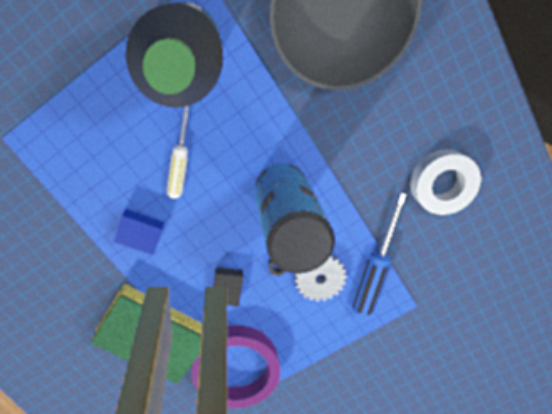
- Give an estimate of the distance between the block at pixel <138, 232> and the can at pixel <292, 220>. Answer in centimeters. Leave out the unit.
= 18.3
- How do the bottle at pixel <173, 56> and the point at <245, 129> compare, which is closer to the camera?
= bottle at pixel <173, 56>
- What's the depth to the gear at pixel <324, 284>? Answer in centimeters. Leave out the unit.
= 56.6
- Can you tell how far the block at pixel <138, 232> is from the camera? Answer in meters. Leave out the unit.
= 0.510
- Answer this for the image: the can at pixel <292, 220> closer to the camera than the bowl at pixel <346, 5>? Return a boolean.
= True
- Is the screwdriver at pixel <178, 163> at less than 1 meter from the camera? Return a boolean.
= True
